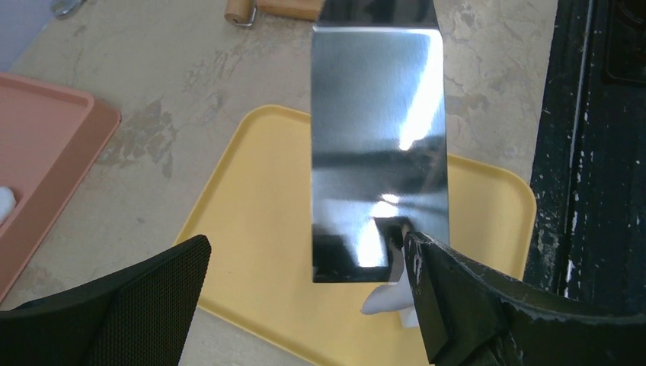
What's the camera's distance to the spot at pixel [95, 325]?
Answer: about 7.5 centimeters
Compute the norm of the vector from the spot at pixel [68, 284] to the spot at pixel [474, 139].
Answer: about 44.4 centimeters
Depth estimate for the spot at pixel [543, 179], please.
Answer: about 31.1 centimeters
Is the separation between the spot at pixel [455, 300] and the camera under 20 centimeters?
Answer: yes
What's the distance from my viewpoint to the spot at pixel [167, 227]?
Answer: about 34.3 centimeters
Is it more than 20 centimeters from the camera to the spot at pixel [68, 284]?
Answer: yes
